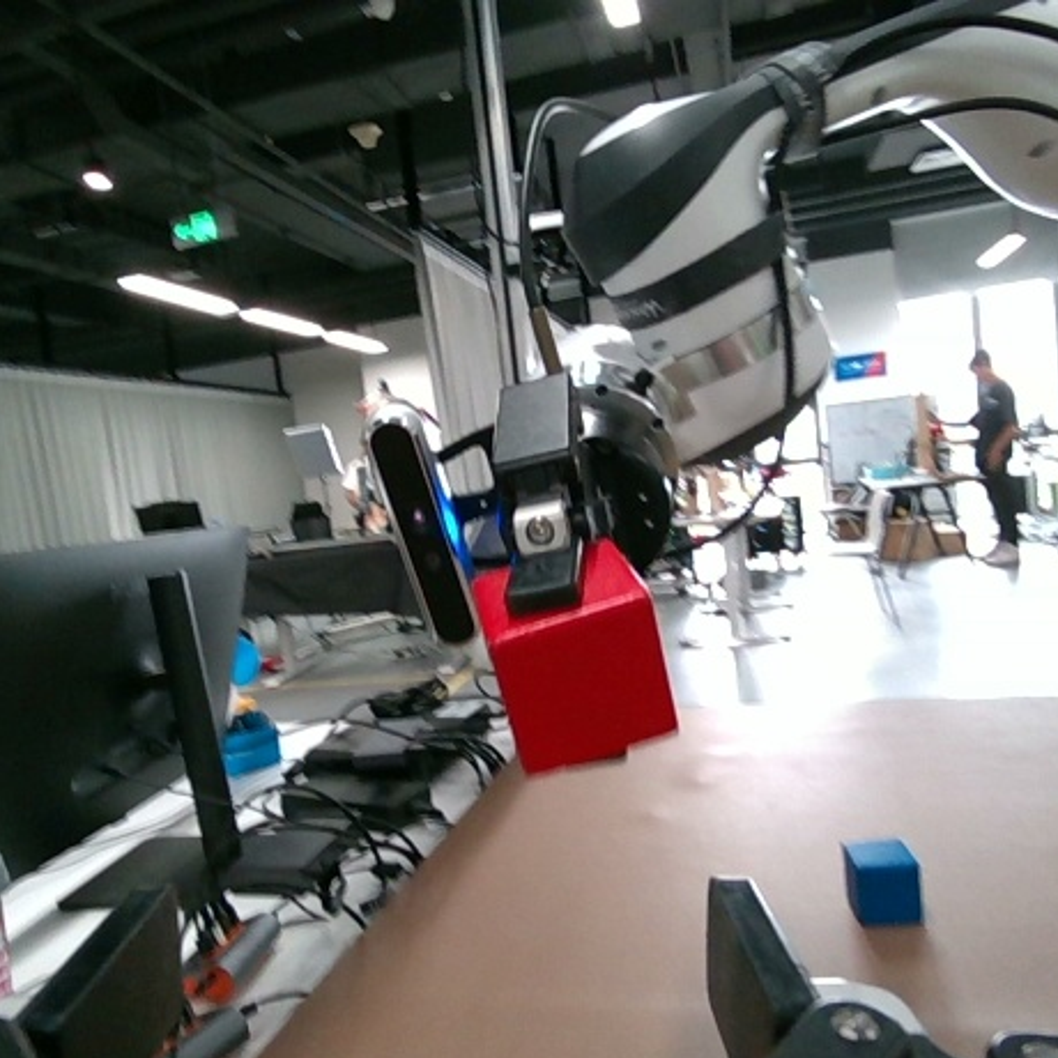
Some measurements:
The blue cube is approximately 5.6 centimeters in width.
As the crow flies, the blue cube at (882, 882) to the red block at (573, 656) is 55.0 centimeters.
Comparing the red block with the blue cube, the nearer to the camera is the red block.
